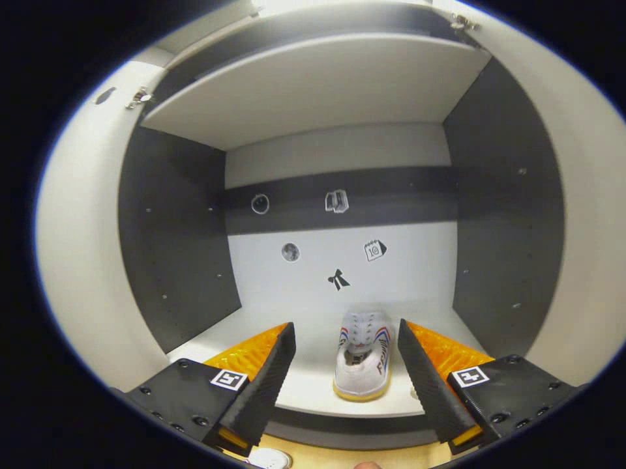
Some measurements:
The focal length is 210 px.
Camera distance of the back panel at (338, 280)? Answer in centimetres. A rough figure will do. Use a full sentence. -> Seen from the camera, the back panel at (338, 280) lies at a depth of 40 centimetres.
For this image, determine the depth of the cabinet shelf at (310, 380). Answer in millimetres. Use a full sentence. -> Along the camera's viewing axis, the cabinet shelf at (310, 380) is 216 millimetres out.
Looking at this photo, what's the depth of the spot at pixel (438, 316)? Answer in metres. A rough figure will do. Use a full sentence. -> Looking through the camera, the spot at pixel (438, 316) is about 0.33 metres away.
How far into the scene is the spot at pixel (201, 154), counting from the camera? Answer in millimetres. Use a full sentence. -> The depth of the spot at pixel (201, 154) is 364 millimetres.
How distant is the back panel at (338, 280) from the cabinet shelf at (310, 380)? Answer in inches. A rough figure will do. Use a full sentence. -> The cabinet shelf at (310, 380) and the back panel at (338, 280) are 9 inches apart.
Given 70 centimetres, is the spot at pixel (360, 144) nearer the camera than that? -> Yes
